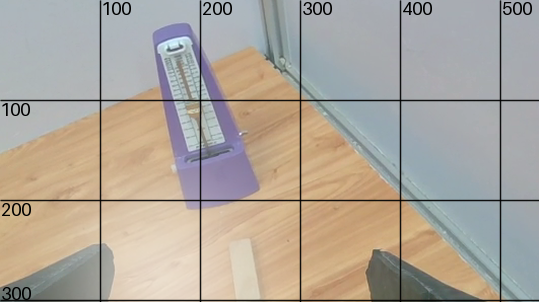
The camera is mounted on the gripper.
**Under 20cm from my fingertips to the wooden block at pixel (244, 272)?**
nope

